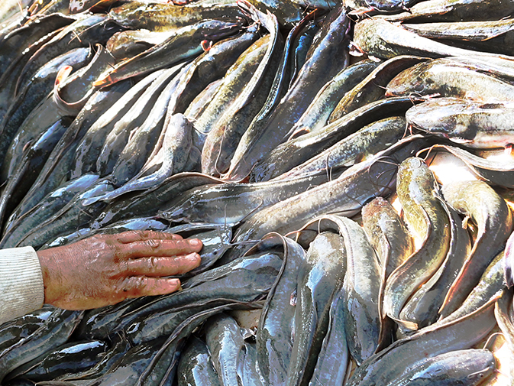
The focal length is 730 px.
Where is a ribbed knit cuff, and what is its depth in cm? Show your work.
Position in the image: (17, 283)
Edges: (14, 318), (20, 248)
Span in the image = √((20 − 14)² + (318 − 248)²) = 70 px
Actual span ≈ 8.2 cm
Distance from the camera = focal length × actual span ÷ span in the image = 730 × 8.2 ÷ 70 = 85.5 cm
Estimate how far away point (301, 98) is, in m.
0.917
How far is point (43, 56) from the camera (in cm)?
113.8
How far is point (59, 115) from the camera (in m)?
1.085
